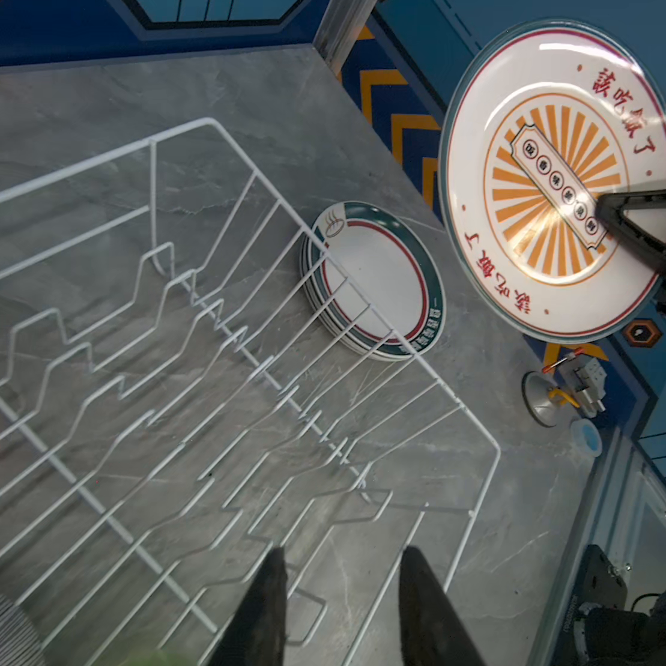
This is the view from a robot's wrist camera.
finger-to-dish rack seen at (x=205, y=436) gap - 257 millimeters
